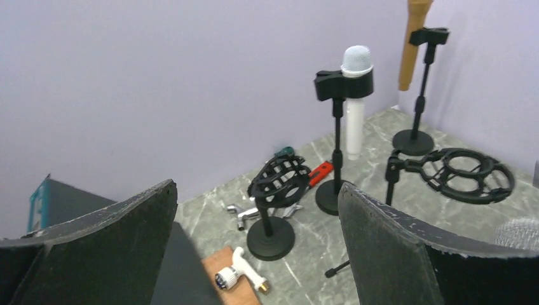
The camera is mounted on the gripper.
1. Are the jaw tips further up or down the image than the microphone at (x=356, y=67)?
The jaw tips are further down in the image.
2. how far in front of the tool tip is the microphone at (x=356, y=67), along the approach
309 mm ahead.
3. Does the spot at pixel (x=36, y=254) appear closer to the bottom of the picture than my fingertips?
Yes.
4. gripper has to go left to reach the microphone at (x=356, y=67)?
No.
